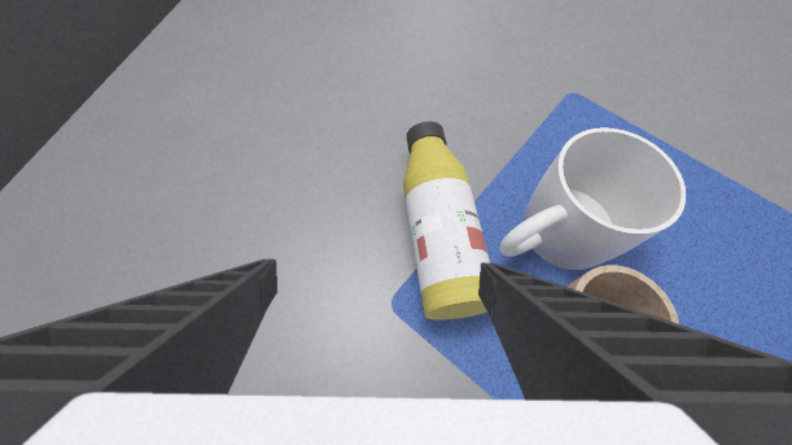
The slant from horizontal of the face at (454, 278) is 16 deg.
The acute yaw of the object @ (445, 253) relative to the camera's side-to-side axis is 82 deg.
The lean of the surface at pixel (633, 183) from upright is 2 deg.
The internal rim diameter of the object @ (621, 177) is 6.9 centimeters.
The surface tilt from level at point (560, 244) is 87 deg.
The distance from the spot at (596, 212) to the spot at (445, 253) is 14.1 centimeters.
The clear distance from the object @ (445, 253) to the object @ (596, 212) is 0.9 centimeters.
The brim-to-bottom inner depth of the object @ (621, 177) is 6.7 centimeters.
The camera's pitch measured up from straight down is 26 deg.
